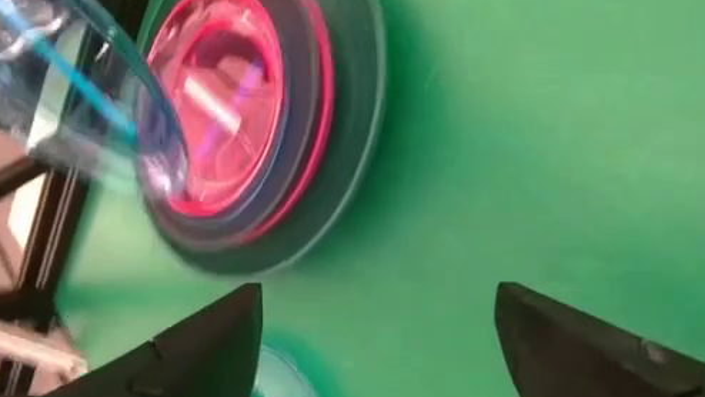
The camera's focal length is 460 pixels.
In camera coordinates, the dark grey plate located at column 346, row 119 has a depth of 27.7 cm.
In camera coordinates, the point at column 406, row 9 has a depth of 29.4 cm.
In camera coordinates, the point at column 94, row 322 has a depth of 47.3 cm.
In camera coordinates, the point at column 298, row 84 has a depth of 27.9 cm.
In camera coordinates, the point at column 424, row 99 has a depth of 28.1 cm.
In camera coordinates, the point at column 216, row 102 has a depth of 33.3 cm.
